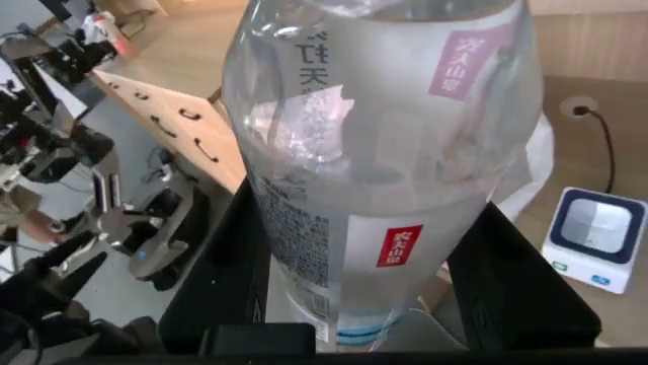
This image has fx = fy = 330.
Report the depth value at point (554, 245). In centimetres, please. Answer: Close to 46.6 cm.
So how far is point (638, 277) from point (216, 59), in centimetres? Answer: It's about 95.6 cm.
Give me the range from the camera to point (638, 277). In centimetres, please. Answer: I'd estimate 45.0 cm.
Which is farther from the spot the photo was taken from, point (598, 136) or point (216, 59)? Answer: Point (216, 59) is the farther one.
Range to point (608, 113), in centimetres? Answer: It's roughly 59.0 cm from the lens.
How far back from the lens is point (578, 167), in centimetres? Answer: About 57.6 cm from the camera.
